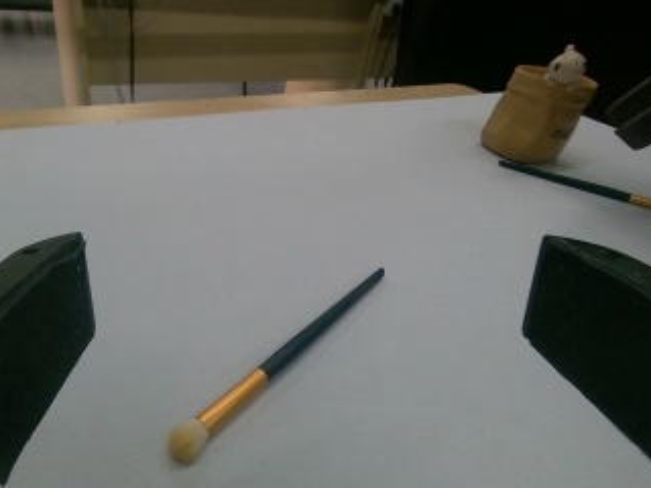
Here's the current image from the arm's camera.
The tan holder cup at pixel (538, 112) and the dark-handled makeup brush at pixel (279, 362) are 14.6in apart.
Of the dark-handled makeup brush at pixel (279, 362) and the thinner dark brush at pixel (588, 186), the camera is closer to the dark-handled makeup brush.
